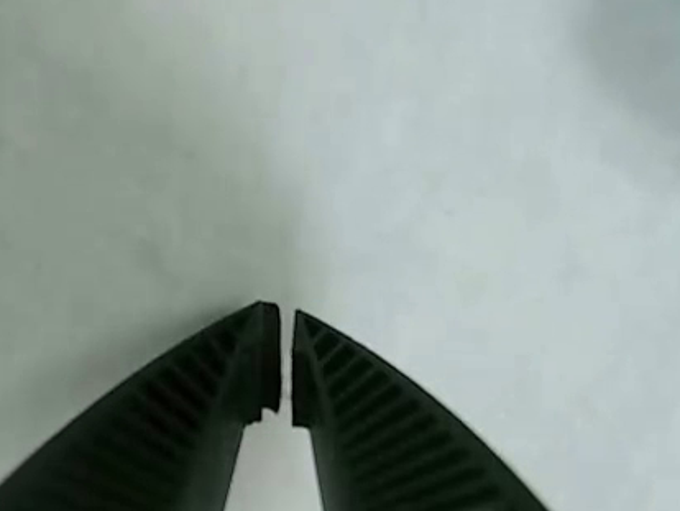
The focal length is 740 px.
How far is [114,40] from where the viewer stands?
0.375 ft

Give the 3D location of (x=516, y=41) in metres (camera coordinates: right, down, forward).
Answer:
(0.029, -0.035, 0.121)

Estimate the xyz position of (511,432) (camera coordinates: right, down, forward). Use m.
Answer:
(0.030, 0.031, 0.133)

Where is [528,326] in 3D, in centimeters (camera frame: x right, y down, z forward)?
(3.3, 1.2, 13.0)

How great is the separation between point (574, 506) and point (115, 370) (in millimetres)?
85

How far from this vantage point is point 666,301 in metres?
0.132

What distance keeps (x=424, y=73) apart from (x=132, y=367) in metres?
0.069

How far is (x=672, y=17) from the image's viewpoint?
0.123 m

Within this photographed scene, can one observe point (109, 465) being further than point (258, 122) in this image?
No

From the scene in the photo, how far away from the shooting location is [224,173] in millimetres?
120

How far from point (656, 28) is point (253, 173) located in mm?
71

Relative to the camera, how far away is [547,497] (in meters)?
0.137

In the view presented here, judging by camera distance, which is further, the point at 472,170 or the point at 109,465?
the point at 472,170

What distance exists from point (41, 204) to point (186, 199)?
0.075 feet

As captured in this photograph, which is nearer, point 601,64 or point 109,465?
point 109,465

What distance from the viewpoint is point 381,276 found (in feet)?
0.413

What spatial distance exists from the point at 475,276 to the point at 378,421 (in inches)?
1.48

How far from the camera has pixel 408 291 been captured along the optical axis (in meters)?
0.127

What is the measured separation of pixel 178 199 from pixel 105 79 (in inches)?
0.86

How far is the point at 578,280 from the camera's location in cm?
13.0

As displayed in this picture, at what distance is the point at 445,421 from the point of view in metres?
0.100
